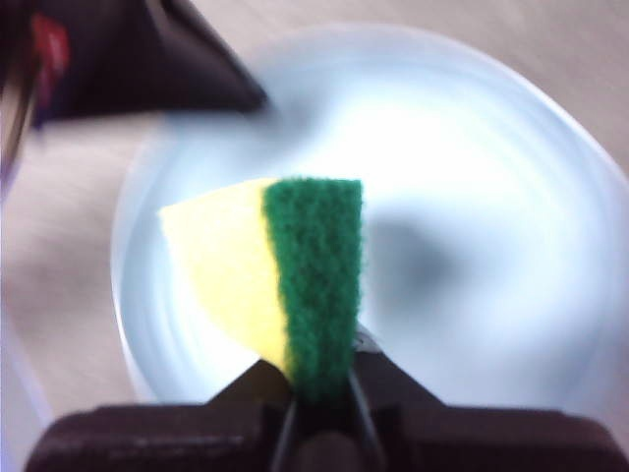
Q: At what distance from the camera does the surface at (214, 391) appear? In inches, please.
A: It's about 10.6 in away.
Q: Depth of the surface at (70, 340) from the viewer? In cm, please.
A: The camera is 33.1 cm from the surface at (70, 340).
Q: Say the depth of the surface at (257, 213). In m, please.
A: That's 0.090 m.
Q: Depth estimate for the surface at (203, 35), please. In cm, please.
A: 17.7 cm or so.
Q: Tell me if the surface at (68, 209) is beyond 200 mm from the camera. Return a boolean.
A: True
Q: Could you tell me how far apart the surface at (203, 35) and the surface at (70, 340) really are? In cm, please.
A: approx 26.1 cm
